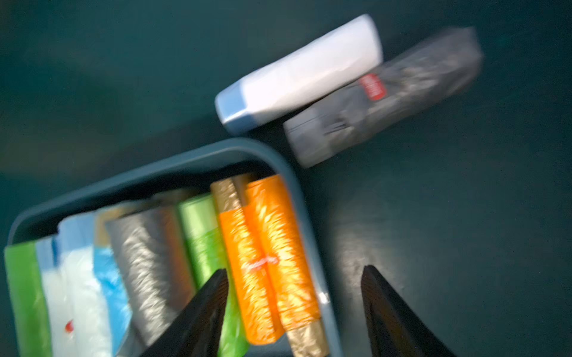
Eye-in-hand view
**If motion from the grey roll's position to the orange rolls's position continued one more equal step, would it end up to the right or left of the orange rolls?**
left

**From the camera's view, to catch the orange rolls before it topples sideways into the grey roll, put the support on its right or left side?**
right

